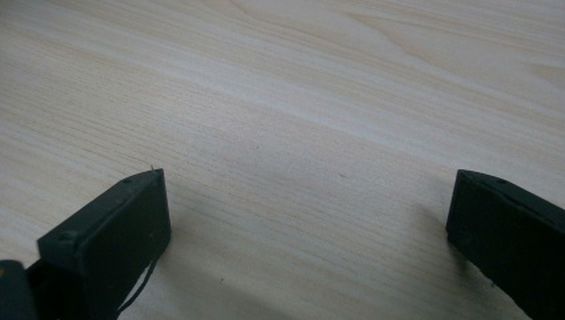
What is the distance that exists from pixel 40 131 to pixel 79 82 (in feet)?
0.088

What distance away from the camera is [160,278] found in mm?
91

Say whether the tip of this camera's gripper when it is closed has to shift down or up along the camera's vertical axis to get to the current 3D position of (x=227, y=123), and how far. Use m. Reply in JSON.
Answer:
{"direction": "up", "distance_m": 0.021}

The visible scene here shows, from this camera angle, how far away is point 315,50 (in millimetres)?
136

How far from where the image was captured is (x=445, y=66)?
0.431 ft

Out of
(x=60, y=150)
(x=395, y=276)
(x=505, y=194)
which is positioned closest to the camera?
(x=505, y=194)

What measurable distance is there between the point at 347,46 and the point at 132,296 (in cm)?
13.2

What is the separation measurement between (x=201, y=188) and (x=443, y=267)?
8.5 cm

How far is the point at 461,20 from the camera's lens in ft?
0.476

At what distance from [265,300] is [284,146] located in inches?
2.15

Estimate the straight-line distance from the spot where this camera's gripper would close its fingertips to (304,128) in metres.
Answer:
0.019

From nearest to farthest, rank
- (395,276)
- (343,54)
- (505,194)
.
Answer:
(505,194), (395,276), (343,54)

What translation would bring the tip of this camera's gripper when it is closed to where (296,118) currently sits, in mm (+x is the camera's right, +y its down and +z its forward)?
(-3, -24, 6)

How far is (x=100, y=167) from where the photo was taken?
0.357 ft

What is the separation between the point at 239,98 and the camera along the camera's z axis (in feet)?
0.404

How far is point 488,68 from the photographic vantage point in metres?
0.130

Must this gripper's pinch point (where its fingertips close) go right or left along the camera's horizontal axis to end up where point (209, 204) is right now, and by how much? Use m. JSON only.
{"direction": "left", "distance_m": 0.034}

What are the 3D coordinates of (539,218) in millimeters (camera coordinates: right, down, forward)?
(53, 12, 59)

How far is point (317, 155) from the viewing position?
0.111 m

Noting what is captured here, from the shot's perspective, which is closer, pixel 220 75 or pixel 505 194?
pixel 505 194

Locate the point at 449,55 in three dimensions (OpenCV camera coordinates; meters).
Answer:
(0.078, -0.049, 0.134)

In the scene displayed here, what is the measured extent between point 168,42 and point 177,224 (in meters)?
0.090

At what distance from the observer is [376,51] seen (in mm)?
136

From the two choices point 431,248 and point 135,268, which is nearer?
point 135,268

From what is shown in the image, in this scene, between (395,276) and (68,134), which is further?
(68,134)

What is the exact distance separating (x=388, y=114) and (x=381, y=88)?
13 millimetres

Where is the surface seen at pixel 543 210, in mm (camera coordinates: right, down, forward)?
(56, 11, 61)
